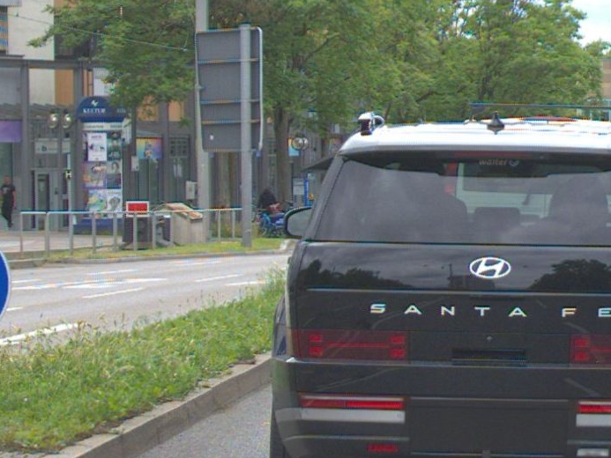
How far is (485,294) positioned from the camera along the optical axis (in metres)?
11.6

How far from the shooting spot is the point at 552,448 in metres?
11.7

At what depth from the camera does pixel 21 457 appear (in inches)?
555

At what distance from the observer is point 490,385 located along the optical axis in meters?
11.4

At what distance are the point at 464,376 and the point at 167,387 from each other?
577 cm

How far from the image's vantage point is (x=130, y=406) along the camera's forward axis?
612 inches

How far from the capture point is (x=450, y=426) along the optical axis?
11716mm

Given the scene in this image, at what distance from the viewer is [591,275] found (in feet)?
37.8

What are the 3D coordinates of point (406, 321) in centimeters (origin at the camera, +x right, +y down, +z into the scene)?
(39, 35, 1165)

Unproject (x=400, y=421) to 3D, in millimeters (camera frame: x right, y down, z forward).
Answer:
(369, 738, 11656)

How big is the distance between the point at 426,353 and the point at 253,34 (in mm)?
63720

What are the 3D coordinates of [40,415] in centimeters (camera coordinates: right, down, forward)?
(-132, 92, 1514)

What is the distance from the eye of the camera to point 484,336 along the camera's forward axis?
38.2 ft

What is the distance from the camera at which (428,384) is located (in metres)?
11.6
